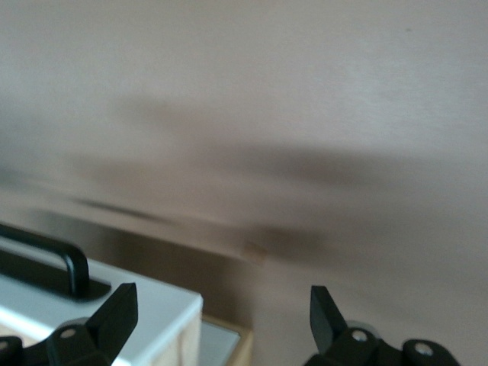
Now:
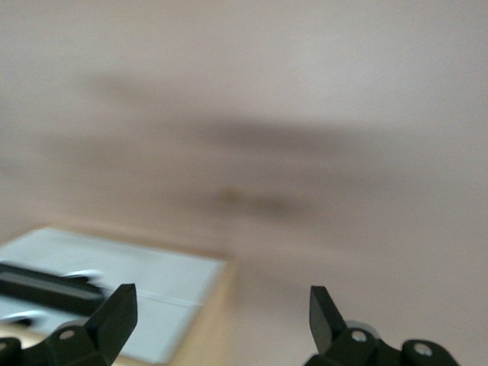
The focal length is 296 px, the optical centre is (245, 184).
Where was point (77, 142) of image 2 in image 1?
[93, 178]
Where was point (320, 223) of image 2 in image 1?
[380, 300]
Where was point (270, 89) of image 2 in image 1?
[317, 124]
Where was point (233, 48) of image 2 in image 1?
[273, 73]
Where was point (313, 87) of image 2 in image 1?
[375, 122]
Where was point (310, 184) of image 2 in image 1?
[368, 247]
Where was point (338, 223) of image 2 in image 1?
[406, 303]
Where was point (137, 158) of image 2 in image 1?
[155, 200]
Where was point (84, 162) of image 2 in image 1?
[99, 200]
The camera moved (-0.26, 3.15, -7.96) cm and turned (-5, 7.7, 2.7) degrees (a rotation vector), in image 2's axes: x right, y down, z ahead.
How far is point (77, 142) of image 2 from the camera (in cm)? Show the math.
In image 1: (93, 178)
Lens distortion: small
With the camera's turn undone = (93, 178) rotated by (5, -7.7, -2.7) degrees = (37, 159)
Shift in x = 37 - 77 = -40 px
Pixels from centre = 37 - 245 = -208 px
Depth = (focal length × move right - pixels from centre × move ahead) / shift = (296 × (-0.26) - (-208) × (-7.96)) / (-40) = (-76.96 - 1655.68) / (-40) = -1732.64 / (-40) = 43.3 cm
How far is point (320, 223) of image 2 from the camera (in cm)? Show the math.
In image 1: (380, 300)
Lens distortion: small
With the camera's turn undone = (380, 300) rotated by (5, -7.7, -2.7) degrees = (336, 261)
Shift in y = 261 - 223 = 38 px
Pixels from centre = 261 - 184 = 77 px
Depth = (focal length × move down - pixels from centre × move ahead) / shift = (296 × 3.15 - 77 × (-7.96)) / 38 = (932.4 - (-612.92)) / 38 = 1545.32 / 38 = 40.7 cm
